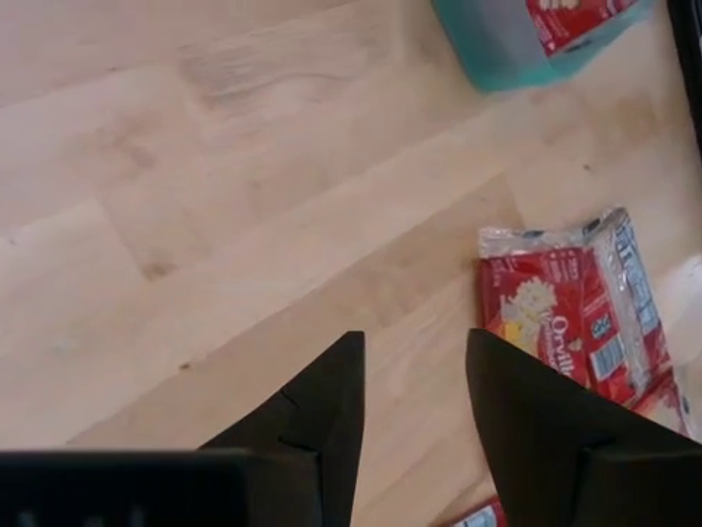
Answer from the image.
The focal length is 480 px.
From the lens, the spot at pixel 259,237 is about 25.8 cm away.
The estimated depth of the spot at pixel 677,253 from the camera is 46.8 cm.
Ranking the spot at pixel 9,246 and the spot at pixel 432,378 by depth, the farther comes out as the spot at pixel 432,378.
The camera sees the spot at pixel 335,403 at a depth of 6.8 cm.
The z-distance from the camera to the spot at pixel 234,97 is 25.0 cm.
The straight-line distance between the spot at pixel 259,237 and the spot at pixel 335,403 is 19.9 cm.
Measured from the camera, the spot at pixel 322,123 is 27.5 cm away.
